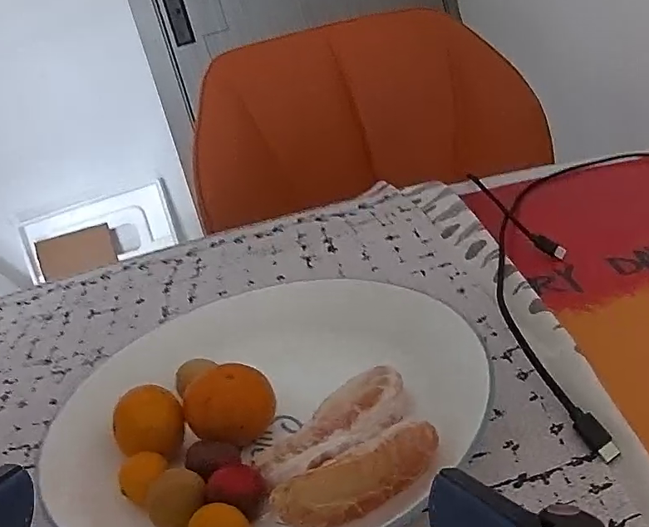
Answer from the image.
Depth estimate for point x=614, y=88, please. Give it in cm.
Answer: Depth: 105.7 centimetres.
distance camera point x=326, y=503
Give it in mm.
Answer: Close to 212 millimetres.
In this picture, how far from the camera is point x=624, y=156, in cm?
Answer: I'd estimate 56.7 centimetres.
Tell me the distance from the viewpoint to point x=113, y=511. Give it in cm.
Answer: About 24.3 centimetres.
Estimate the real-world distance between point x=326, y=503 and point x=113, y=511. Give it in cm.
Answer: Around 10.0 centimetres, point to point.
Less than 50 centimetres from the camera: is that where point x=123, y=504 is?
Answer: Yes.
